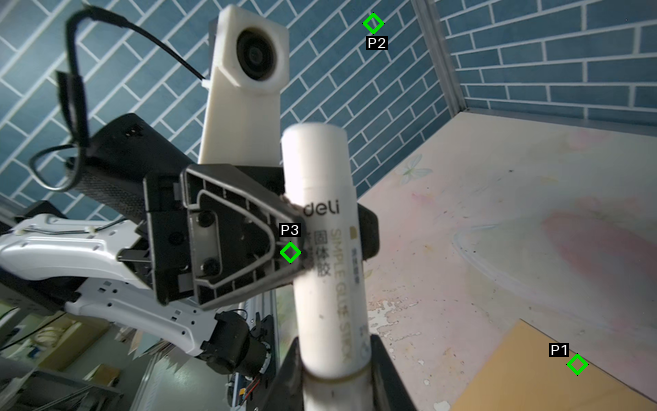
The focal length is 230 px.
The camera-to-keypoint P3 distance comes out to 7 cm.
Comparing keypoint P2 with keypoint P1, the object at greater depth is keypoint P2.
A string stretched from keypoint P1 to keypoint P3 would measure 35 cm.
